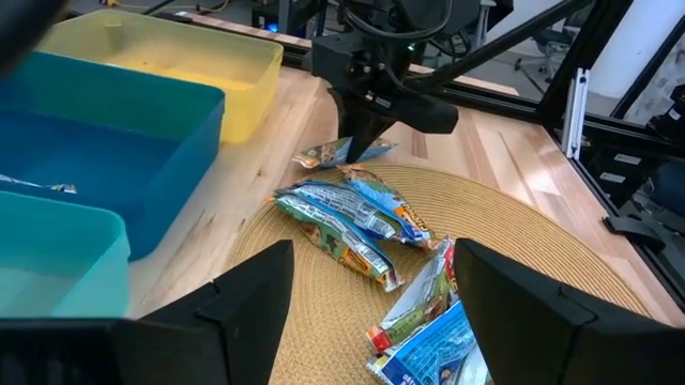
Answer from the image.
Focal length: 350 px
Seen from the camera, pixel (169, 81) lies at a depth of 34 cm.
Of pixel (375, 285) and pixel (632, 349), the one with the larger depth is pixel (375, 285).
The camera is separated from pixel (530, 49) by 391 cm.
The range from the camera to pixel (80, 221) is 20 cm.
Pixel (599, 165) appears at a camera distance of 65 cm.
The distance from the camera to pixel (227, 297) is 7 cm.
